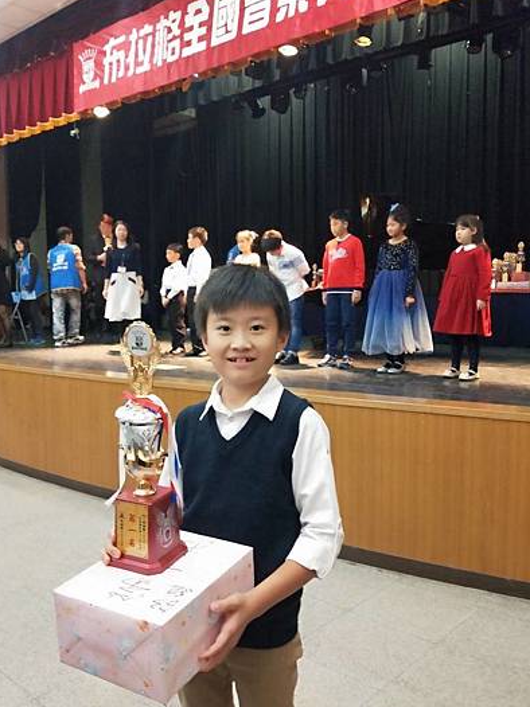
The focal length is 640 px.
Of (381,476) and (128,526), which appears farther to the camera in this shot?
(381,476)

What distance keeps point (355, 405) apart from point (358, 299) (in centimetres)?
165

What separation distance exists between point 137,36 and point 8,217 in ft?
12.6

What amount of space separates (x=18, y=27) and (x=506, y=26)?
4.10 metres

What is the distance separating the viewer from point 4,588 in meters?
2.26

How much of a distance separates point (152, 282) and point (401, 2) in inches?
225

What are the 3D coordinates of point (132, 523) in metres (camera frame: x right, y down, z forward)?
(-0.17, 0.22, 0.84)

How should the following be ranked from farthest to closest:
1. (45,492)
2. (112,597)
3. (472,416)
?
(45,492), (472,416), (112,597)

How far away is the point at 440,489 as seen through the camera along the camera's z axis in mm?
2279

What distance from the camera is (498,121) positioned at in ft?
19.8

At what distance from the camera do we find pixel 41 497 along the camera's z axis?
3.32m

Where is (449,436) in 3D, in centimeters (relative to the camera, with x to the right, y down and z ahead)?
(65, 29, 226)

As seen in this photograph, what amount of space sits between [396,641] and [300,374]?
1.99 metres

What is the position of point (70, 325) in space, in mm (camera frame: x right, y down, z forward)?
(-1820, -258, 5964)

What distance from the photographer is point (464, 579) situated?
2.26 metres

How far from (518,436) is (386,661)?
84 cm

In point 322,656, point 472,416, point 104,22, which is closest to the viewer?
point 322,656

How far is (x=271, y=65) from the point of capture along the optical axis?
18.5ft

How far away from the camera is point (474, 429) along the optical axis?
2.21 meters

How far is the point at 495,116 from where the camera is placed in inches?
238

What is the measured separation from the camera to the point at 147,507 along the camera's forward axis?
0.83 metres

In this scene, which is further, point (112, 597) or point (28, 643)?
point (28, 643)

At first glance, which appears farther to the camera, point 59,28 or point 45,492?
point 59,28
